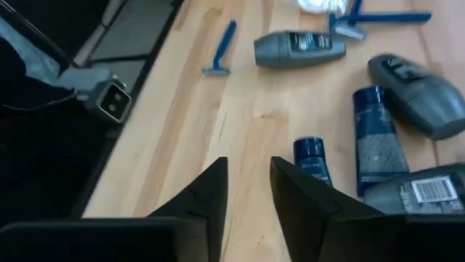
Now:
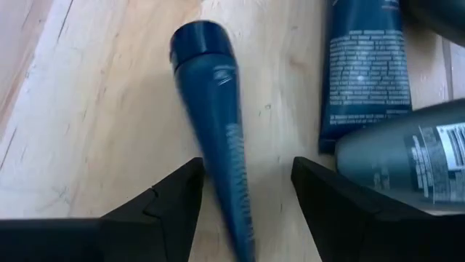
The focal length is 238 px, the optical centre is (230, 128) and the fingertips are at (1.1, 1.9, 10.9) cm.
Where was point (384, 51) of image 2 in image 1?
[387, 144]
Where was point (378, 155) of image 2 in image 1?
[385, 196]
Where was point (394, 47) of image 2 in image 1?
[392, 141]
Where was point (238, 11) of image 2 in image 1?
[307, 125]
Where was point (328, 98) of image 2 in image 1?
[359, 169]
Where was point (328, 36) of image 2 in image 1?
[356, 137]
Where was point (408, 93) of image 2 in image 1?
[405, 165]
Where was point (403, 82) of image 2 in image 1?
[401, 159]
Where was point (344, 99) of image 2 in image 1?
[368, 169]
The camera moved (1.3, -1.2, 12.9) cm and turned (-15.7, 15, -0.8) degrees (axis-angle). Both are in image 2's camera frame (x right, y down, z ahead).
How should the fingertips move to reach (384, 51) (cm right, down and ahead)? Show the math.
Match in image 1: (387, 144)
Lens distortion: small
With the camera's turn undone = (387, 144) rotated by (15.7, -15, 0.8) degrees = (311, 81)
Parallax in x = 311 - 384 = -73 px
Pixels from centre = 311 - 230 = 81 px
Depth = (focal length × move right - pixels from centre × move ahead) / parallax = (238 × 1.3 - 81 × 12.9) / (-73) = (309.4 - 1044.9) / (-73) = -735.5 / (-73) = 10.1 cm
Right of the camera = (x - centre x) × depth / focal length = (384 - 230) × 10.1 / 238 = 6.5 cm
Down from the camera = (y - centre y) × depth / focal length = (51 - 128) × 10.1 / 238 = -3.3 cm
From the fingertips = (right, down, depth) - fingertips = (6.5, -3.3, 10.1) - (1.1, 1.9, 10.9) = (5.4, -5.2, -0.8) cm
Would closing now pinch that exact spot? no
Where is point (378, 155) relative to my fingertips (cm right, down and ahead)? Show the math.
Match in image 1: (385, 196)
Lens distortion: small
With the camera's turn undone = (385, 196) rotated by (15.7, -15, 0.8) degrees = (303, 126)
Parallax in x = 303 - 378 = -75 px
Pixels from centre = 303 - 230 = 73 px
Depth = (focal length × move right - pixels from centre × move ahead) / parallax = (238 × 1.3 - 73 × 12.9) / (-75) = (309.4 - 941.7) / (-75) = -632.3 / (-75) = 8.4 cm
Right of the camera = (x - centre x) × depth / focal length = (378 - 230) × 8.4 / 238 = 5.2 cm
Down from the camera = (y - centre y) × depth / focal length = (155 - 128) × 8.4 / 238 = 1.0 cm
From the fingertips = (right, down, depth) - fingertips = (5.2, 1.0, 8.4) - (1.1, 1.9, 10.9) = (4.1, -0.9, -2.5) cm
Would closing now pinch that exact spot? maybe
